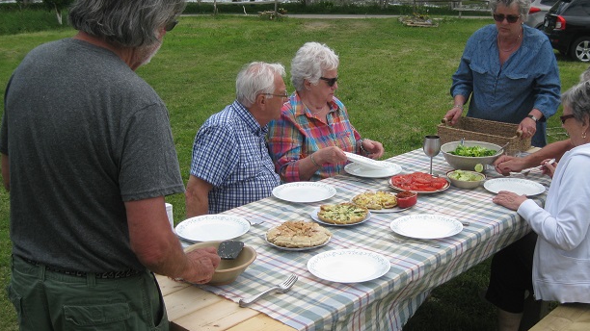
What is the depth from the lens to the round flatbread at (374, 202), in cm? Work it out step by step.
Edge pixels: (352, 201), (396, 199)
Actual span across the line of sight ~ 20.8 cm
Span in the image = sqrt((396 - 352)**2 + (201 - 199)**2) = 44 px
Focal length ~ 590 px
Distance from the camera = focal length * actual span / span in the image = 590 * 20.8 / 44 = 278.9 cm
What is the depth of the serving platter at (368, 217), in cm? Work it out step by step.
Edge pixels: (310, 216), (370, 218)
Actual span across the line of sight ~ 26.6 cm
Span in the image = sqrt((370 - 310)**2 + (218 - 216)**2) = 60 px
Distance from the camera = focal length * actual span / span in the image = 590 * 26.6 / 60 = 261.6 cm
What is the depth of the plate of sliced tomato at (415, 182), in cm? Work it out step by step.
Edge pixels: (390, 178), (448, 186)
Actual span across the line of sight ~ 30.4 cm
Span in the image = sqrt((448 - 390)**2 + (186 - 178)**2) = 59 px
Distance from the camera = focal length * actual span / span in the image = 590 * 30.4 / 59 = 304.0 cm
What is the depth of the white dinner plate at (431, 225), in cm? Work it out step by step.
Edge pixels: (389, 227), (463, 227)
Actual span across the line of sight ~ 31.4 cm
Span in the image = 463 - 389 = 74 px
Distance from the camera = focal length * actual span / span in the image = 590 * 31.4 / 74 = 250.4 cm
